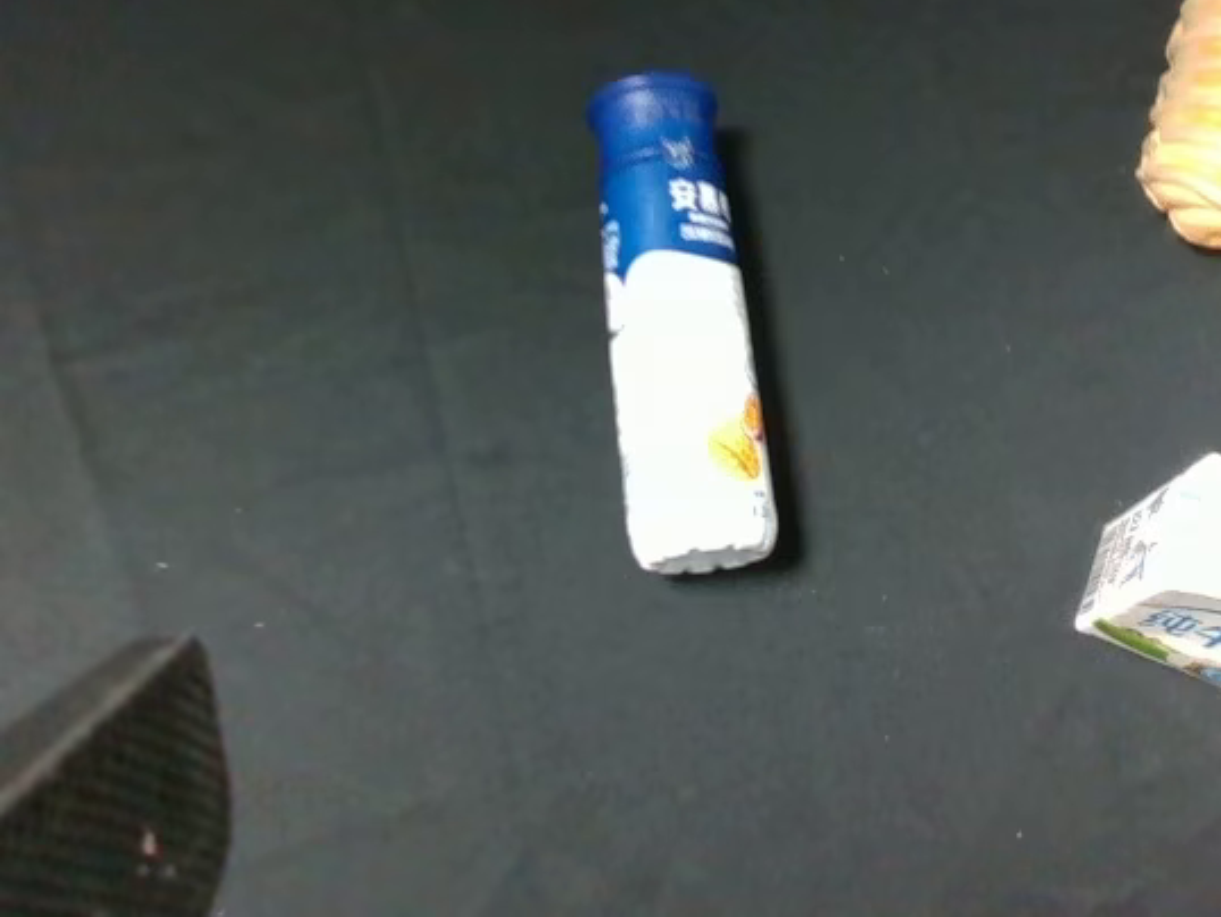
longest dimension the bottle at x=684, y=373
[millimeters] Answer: 179 millimeters
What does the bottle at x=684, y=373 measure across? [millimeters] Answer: 49 millimeters
